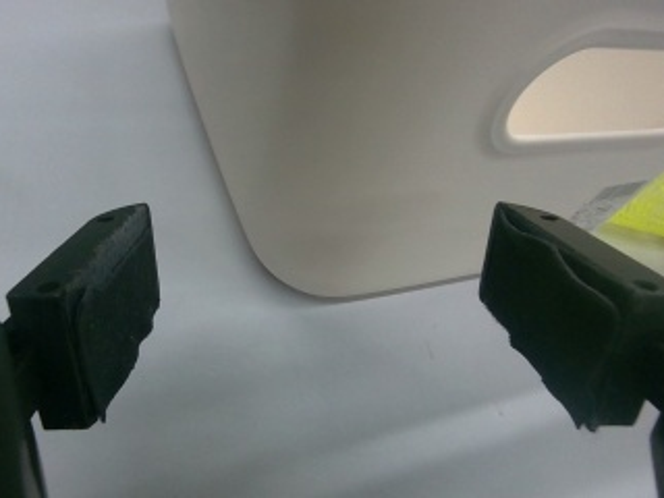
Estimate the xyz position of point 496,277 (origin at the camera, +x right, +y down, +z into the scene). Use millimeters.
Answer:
(35, 6, 100)

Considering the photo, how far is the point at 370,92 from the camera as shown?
100 millimetres

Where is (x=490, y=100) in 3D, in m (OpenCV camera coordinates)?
(0.036, -0.034, 0.106)

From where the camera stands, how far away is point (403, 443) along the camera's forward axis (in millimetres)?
151

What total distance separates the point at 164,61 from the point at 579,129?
0.723ft

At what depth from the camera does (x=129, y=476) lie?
0.120 meters

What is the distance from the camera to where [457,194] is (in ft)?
0.439

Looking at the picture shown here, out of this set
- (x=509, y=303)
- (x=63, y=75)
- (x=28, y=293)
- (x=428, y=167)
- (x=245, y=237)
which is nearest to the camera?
(x=28, y=293)

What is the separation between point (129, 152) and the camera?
7.87 inches

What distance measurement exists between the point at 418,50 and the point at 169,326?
11.6cm

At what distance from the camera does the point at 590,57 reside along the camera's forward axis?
4.73 inches

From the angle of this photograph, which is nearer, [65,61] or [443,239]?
[443,239]

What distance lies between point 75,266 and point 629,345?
0.092 metres

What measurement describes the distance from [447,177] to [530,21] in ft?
0.141

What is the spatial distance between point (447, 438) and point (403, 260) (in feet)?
0.205

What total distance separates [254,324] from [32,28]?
0.227m

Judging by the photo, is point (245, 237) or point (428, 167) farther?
point (245, 237)

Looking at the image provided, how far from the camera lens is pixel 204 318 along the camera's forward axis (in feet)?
0.517

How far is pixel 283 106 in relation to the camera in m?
0.115

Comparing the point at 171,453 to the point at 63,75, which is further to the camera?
the point at 63,75

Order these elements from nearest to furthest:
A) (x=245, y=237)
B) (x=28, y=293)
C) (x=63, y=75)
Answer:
(x=28, y=293)
(x=245, y=237)
(x=63, y=75)

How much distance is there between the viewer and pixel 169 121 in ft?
0.726

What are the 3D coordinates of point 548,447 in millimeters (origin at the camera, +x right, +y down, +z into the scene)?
(77, 71, 167)
